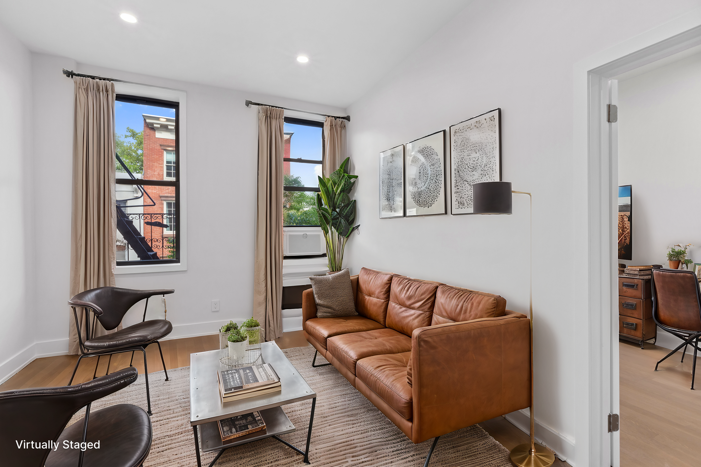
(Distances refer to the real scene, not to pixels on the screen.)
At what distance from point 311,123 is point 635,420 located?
174 inches

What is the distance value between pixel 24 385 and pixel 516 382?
3690mm

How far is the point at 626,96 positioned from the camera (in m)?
3.90

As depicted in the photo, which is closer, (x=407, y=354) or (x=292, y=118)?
(x=407, y=354)

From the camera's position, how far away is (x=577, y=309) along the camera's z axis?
1832 millimetres

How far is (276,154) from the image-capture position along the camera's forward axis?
4.23 metres

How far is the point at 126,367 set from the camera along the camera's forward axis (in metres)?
3.12

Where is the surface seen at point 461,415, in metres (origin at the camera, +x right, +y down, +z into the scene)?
(0.58, 0.95, 1.78)

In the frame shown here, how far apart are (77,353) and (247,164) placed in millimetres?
2633

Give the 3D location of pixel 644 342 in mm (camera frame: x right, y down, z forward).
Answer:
(3133, 1166, 3635)

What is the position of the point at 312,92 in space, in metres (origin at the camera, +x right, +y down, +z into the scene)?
(-0.47, -1.74, 4.22)

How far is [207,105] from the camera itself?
13.2ft

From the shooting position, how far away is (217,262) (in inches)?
161

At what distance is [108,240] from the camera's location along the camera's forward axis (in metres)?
3.53

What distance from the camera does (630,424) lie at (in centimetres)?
214

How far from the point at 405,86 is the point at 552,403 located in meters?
2.89

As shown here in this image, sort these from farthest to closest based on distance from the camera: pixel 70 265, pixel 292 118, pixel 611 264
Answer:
pixel 292 118
pixel 70 265
pixel 611 264

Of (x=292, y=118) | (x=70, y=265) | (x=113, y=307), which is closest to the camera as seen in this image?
(x=113, y=307)

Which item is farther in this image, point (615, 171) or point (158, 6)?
point (158, 6)

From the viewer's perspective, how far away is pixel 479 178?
8.21 feet

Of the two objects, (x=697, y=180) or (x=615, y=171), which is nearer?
(x=615, y=171)

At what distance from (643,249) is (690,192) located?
2.42 feet

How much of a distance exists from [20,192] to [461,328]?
3.95 m
